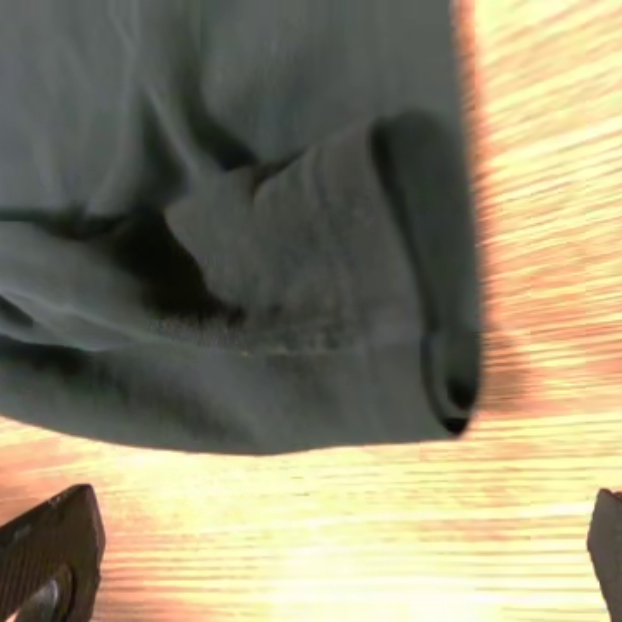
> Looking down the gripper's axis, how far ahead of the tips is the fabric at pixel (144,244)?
3.9 inches
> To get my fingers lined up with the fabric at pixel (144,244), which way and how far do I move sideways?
Left 2.7 inches
